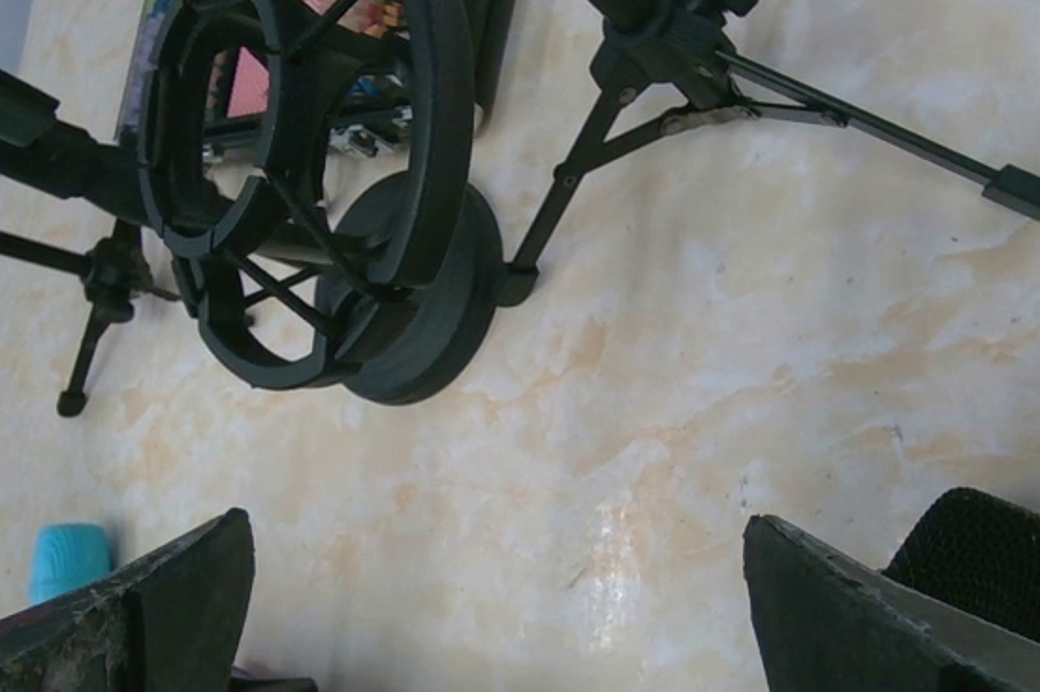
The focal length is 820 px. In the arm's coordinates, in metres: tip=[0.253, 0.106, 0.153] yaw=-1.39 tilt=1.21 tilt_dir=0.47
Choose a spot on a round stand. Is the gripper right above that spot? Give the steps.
Round stand: pixel (422, 363)
Where the gripper would land: (779, 568)
Offset right in the picture: about -0.146 m
Offset up in the picture: about 0.093 m
Picture right, in the arm's axes = (cos(yaw), sin(yaw)) = (cos(-1.39), sin(-1.39)) = (0.180, -0.984)
Picture up, in the arm's axes = (-sin(yaw), cos(yaw)) = (0.984, 0.180)
Move = offset right * picture right + offset up * picture up = -0.146 * (0.180, -0.984) + 0.093 * (0.984, 0.180) = (0.065, 0.160) m
Goal = tip + move = (0.253, 0.106) + (0.065, 0.160) = (0.318, 0.266) m
Distance to move = sqrt(0.065^2 + 0.160^2) = 0.173 m
Lined up (within 0.02 m)? 0.173 >= 0.02, so no
